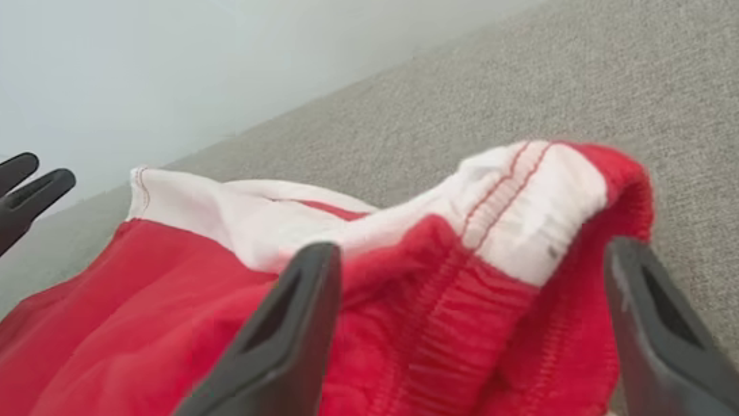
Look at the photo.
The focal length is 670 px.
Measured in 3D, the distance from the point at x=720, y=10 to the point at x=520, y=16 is 4in.
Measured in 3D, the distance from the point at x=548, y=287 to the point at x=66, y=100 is 23in.
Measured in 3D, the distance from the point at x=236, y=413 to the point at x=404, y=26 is 18in.
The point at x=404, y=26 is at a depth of 20in.
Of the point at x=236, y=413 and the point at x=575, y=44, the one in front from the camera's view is the point at x=236, y=413.
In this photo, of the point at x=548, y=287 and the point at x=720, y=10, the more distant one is the point at x=720, y=10.
